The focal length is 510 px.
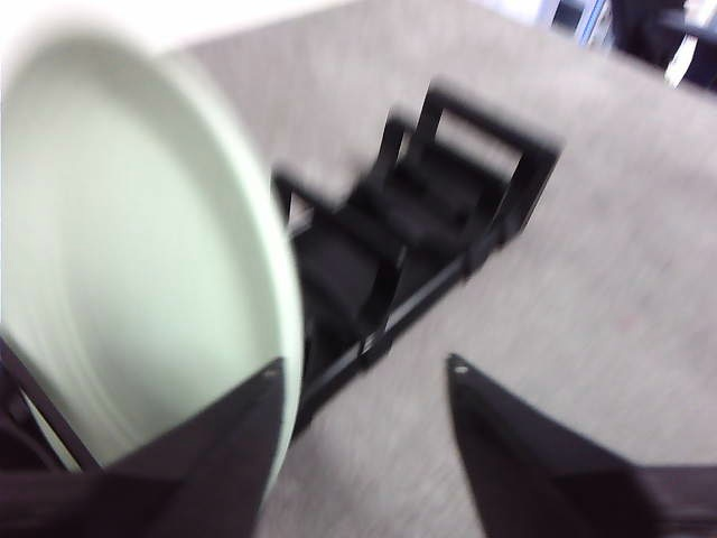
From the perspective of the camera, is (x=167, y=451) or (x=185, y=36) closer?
(x=167, y=451)

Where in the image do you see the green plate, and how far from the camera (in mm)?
(123, 234), 225 mm

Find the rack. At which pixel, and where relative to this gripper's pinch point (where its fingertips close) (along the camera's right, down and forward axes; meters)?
[448,214], offset (0.063, -0.070, 0.261)

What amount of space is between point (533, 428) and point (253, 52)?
0.591 m

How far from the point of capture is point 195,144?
0.175 metres

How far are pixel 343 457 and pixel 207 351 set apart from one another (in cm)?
11.2

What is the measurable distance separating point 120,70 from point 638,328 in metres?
0.357

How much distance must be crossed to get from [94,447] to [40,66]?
0.154 metres

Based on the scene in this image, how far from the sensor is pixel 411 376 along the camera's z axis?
12.59 inches

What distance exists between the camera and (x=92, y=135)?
219 mm

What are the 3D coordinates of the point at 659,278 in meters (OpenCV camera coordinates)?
(0.234, 0.007, 0.409)

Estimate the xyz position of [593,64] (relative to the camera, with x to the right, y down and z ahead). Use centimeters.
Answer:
(30.4, -27.6, 68.7)

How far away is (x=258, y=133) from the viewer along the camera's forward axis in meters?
0.480

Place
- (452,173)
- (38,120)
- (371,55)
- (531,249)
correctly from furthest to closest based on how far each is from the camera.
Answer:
(371,55) > (531,249) > (452,173) > (38,120)

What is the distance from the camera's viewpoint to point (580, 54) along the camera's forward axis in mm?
707

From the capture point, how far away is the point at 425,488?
0.274 m

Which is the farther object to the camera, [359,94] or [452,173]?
[359,94]

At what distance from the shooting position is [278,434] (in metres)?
0.122

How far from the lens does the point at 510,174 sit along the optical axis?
42.3 centimetres
